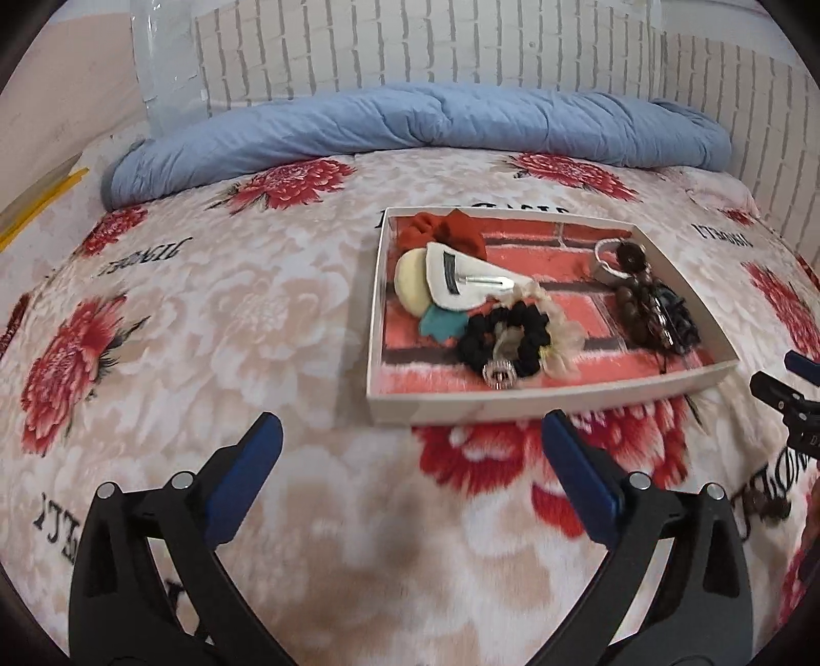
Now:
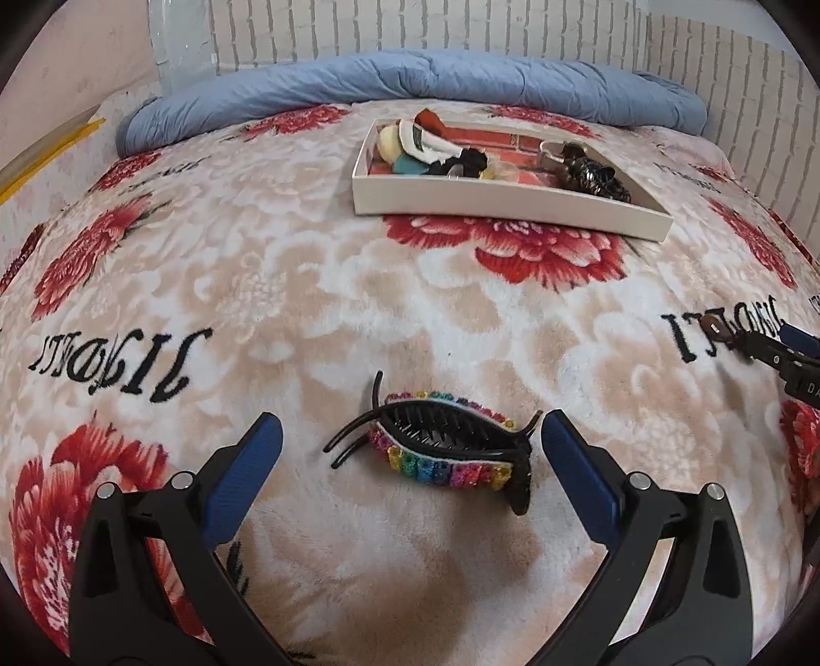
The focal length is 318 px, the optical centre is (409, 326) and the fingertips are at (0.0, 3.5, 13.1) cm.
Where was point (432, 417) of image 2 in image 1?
out of view
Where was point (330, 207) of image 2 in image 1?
[338, 400]
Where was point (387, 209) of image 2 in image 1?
[417, 422]
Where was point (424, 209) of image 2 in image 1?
[467, 420]
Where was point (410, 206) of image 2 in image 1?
[449, 420]
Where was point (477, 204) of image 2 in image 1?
[533, 408]
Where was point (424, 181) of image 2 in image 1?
[470, 401]
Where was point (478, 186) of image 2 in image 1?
[538, 398]
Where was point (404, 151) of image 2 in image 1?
[433, 302]
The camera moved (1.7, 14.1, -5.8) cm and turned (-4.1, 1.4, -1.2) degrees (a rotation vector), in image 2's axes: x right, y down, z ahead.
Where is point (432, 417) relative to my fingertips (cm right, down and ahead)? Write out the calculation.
Match in image 1: out of view, so can't triangulate
Depth by eye ≈ 12.4 cm
Right of the camera ≈ 0.9 cm
Down from the camera ≈ 3.7 cm
Offset = (right, down, depth) - fingertips = (0.9, 3.7, 12.4) - (0.0, 3.5, 13.1) = (0.9, 0.2, -0.7) cm
Is that point where the fingertips would close? yes
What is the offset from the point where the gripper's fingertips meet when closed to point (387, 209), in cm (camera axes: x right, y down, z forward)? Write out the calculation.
Match in image 1: (417, 422)
Lens distortion: small
Corrected for the turn = (417, 422) rotated by (4.1, -1.4, 1.2) degrees = (407, 398)
Parallax in y = 398 - 209 = 189 px
Pixels from centre = 398 - 326 = 72 px
Depth = (focal length * move down - pixels from centre * move ahead) / parallax = (318 * 14.1 - 72 * (-5.8)) / 189 = (4483.8 - (-417.6)) / 189 = 4901.4 / 189 = 25.9 cm
Right of the camera ≈ -2.0 cm
Down from the camera ≈ -10.0 cm
Offset = (right, down, depth) - fingertips = (-2.0, -10.0, 25.9) - (0.0, 3.5, 13.1) = (-2.0, -13.5, 12.8) cm
Is that point where the fingertips would close? no
